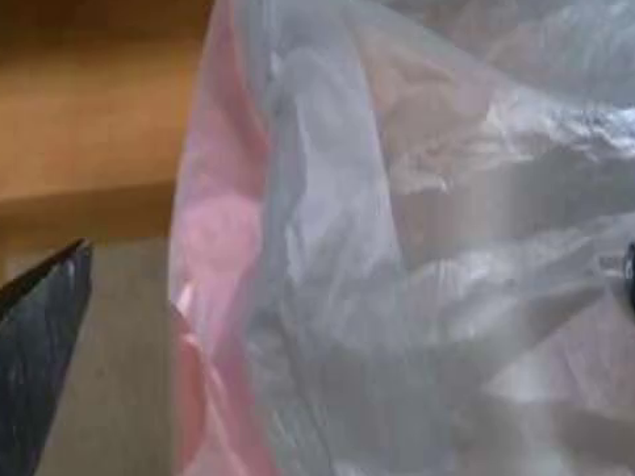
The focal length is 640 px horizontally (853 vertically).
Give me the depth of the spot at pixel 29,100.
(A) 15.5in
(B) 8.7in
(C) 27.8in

(A)

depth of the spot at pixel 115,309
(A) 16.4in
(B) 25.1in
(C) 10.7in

(A)

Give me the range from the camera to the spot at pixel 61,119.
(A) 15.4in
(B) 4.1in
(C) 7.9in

(A)

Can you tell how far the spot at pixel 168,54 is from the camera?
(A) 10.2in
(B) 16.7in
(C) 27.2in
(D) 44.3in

(B)

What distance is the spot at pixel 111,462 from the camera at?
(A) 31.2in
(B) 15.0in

(B)

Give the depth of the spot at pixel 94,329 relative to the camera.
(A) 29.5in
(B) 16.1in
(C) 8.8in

(B)

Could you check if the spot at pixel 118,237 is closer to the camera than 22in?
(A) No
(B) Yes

(B)

